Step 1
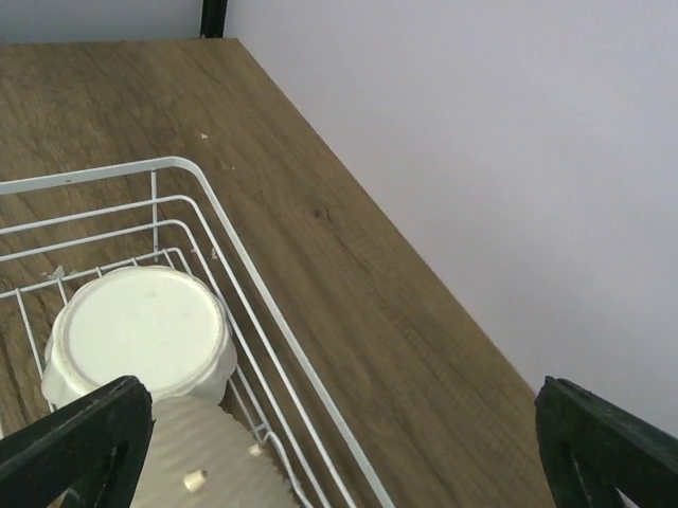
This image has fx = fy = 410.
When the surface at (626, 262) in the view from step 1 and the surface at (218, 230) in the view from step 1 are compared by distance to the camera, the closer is the surface at (626, 262) in the view from step 1.
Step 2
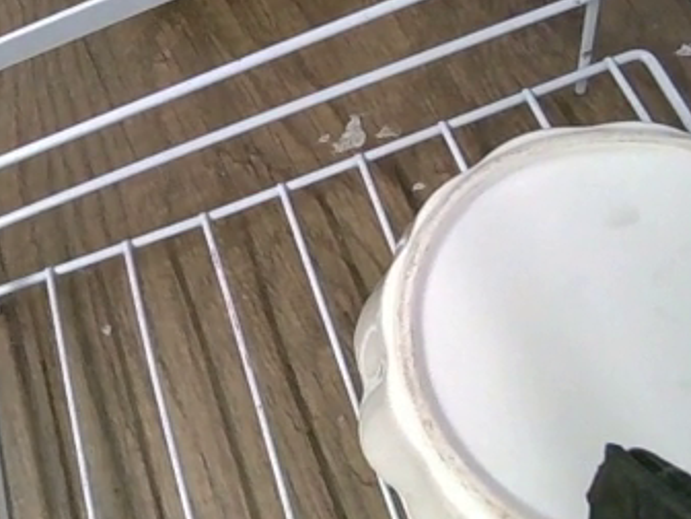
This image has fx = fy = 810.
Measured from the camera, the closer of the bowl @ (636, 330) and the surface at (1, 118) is the bowl @ (636, 330).
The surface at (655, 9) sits 30.3 cm from the camera.
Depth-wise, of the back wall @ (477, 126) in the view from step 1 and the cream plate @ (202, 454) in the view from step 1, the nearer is the cream plate.
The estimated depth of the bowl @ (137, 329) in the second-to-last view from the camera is 30.1 cm.
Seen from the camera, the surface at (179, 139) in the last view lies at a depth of 31.1 cm.
